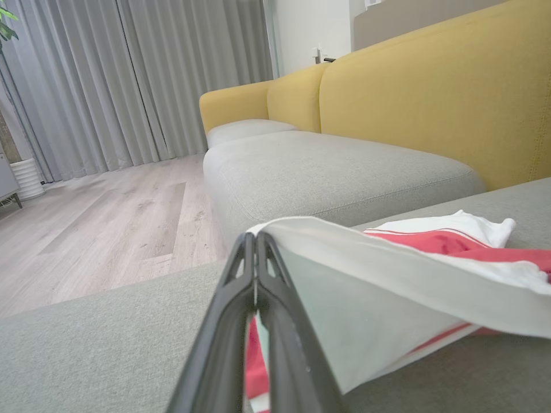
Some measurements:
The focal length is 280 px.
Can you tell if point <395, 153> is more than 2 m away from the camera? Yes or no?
no

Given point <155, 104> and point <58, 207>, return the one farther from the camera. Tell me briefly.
Between point <155, 104> and point <58, 207>, the one lying at greater depth is point <155, 104>.

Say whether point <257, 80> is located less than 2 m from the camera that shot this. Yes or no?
no

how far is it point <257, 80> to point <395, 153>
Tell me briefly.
The 3D distance between point <257, 80> and point <395, 153> comes to 3.06 m.

